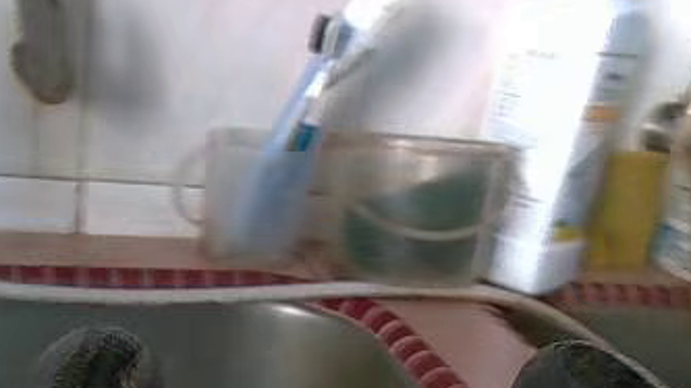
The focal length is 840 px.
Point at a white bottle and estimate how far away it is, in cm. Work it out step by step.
Pixel: (565, 84)
Opposite edges: (493, 95), (617, 127)
Span in the image = √((617 − 493)² + (127 − 95)²) = 128 px
True span ≈ 8.5 cm
Depth = focal length × true span / span in the image = 840 × 8.5 / 128 = 55.8 cm
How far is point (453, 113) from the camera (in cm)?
60.9
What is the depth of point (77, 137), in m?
0.54
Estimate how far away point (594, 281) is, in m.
0.62
